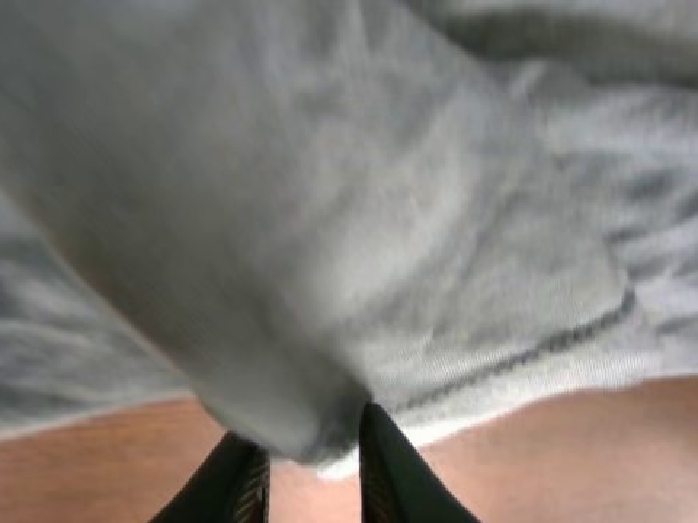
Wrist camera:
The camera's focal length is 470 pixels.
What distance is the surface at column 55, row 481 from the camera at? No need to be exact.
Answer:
Around 10 centimetres.
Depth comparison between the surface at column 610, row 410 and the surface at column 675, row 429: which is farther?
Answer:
The surface at column 675, row 429.
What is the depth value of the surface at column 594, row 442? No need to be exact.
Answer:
Around 20 centimetres.
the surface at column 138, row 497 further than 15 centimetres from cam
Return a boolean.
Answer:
False
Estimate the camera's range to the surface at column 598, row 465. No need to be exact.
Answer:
Around 21 centimetres.
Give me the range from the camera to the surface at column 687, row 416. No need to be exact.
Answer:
Around 22 centimetres.
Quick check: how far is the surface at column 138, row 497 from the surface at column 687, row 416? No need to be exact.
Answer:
Around 23 centimetres.
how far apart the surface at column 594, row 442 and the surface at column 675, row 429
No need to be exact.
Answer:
Around 5 centimetres.
